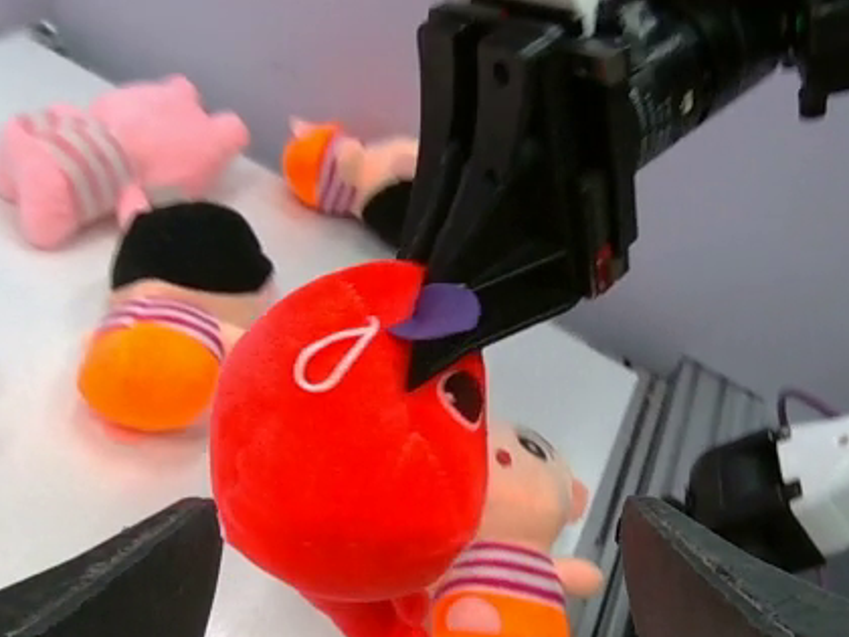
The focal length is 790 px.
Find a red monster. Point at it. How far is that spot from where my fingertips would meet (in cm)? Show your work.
Where the fingertips would meet: at (419, 510), depth ≈ 14.9 cm
Red monster: at (348, 478), depth ≈ 25.2 cm
Ahead = object depth - fingertip depth = 25.2 - 14.9 = 10.3 cm
Right of the fingertips ≈ -2.6 cm
Down from the fingertips ≈ 0.1 cm
Distance = √(ahead² + right² + down²) = √(10.3² + (-2.6)² + 0.1²) = 10.6 cm
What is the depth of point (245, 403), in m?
0.257
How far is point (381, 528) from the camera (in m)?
0.258
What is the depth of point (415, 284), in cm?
26.9
